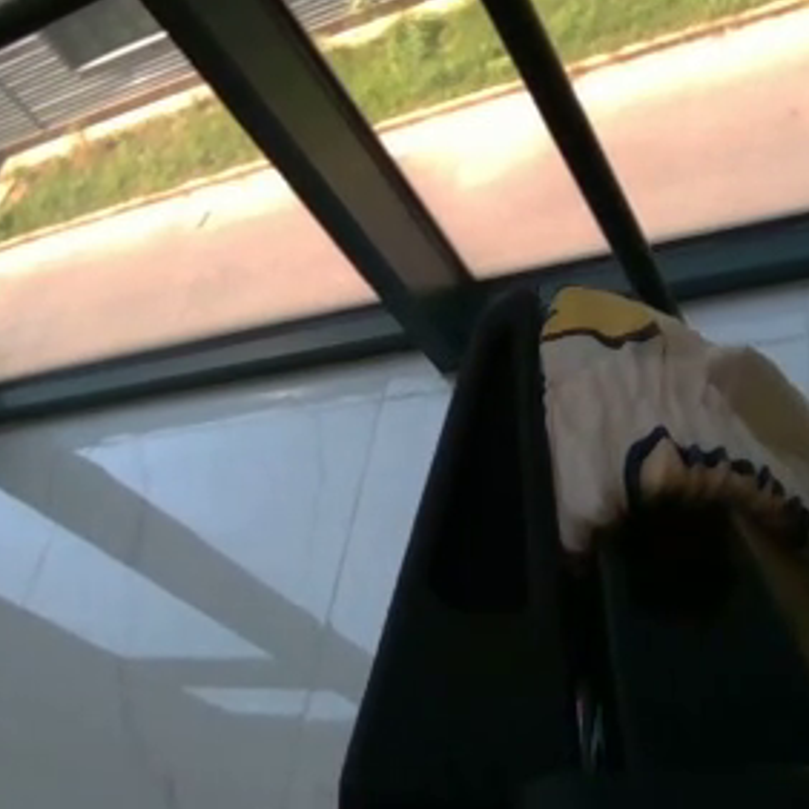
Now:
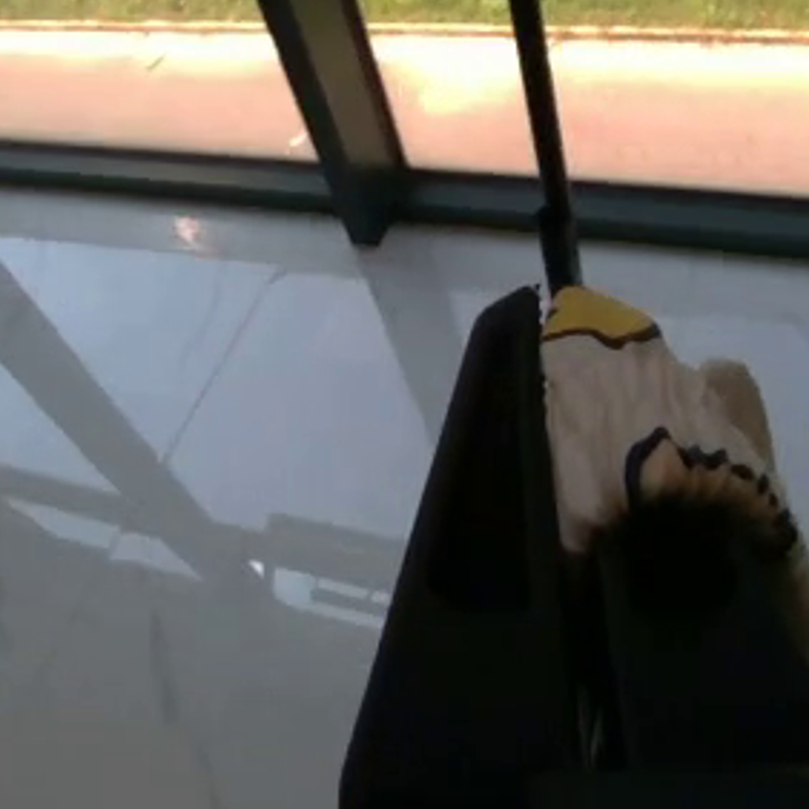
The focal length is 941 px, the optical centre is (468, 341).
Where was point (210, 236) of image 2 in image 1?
[300, 400]
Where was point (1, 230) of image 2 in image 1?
[104, 447]
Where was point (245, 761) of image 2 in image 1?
out of view
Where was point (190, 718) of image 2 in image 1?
out of view
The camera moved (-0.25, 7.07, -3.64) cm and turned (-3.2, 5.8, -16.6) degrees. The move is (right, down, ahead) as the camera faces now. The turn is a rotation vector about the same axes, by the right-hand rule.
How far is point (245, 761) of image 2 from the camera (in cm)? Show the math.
Match in image 1: out of view, so can't triangulate
Estimated depth ≈ 106.7 cm
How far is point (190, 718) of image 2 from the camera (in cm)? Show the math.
Match in image 1: out of view, so can't triangulate
Estimated depth ≈ 109.9 cm
